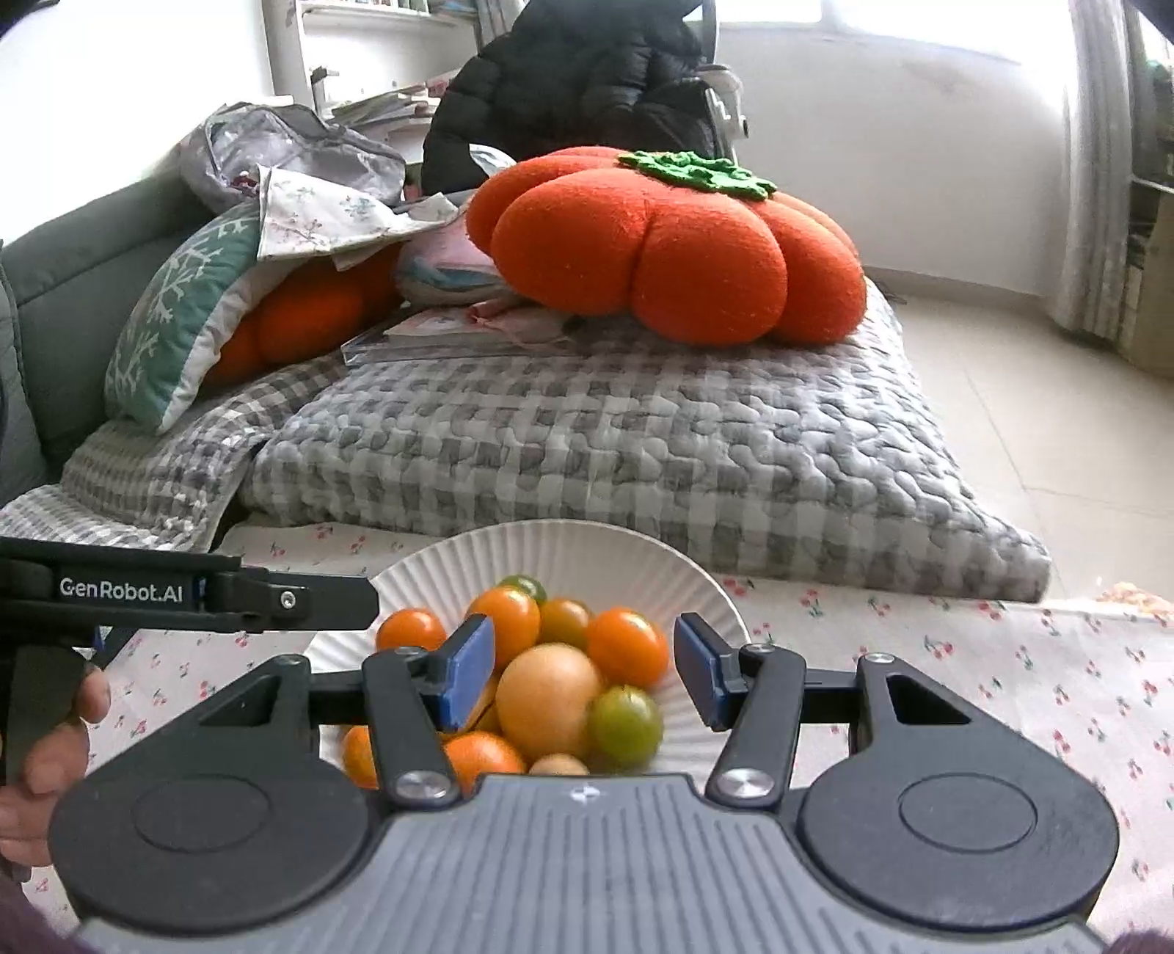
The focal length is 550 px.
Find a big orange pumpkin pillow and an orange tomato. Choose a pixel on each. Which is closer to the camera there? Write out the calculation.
Big orange pumpkin pillow: at (690, 243), depth ≈ 33.9 cm
Orange tomato: at (629, 650), depth ≈ 21.6 cm
Comparison: 21.6 < 33.9
Answer: orange tomato
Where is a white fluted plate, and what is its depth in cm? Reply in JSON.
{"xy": [601, 564], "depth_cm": 27.7}
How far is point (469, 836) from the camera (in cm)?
4.8
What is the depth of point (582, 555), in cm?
28.3
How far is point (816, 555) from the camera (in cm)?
28.1
